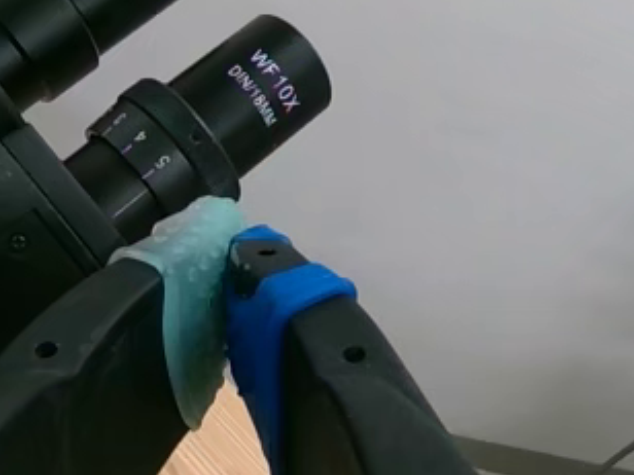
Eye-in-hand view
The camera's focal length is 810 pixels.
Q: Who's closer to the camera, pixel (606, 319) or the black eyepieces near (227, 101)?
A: the black eyepieces near (227, 101)
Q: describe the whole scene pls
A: Two dark gripper fingers come up from the bottom, one tipped in bumpy teal material and the other wrapped in blue. Behind them at the upper left is a black optical instrument with a printed eyepiece. The background is a plain pale wall, with a bit of wood-look surface showing near the bottom.
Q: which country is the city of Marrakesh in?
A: Marrakesh is in Morocco.
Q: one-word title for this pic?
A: Microscopy
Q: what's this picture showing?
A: A black gripper with teal and blue padded fingertips is next to the eyepiece of a black optical instrument that looks like a microscope.
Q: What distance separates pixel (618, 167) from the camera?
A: 1.15m
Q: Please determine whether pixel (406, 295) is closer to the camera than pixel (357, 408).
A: no
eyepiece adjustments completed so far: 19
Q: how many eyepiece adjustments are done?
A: 19 eyepiece adjustments are done so far.
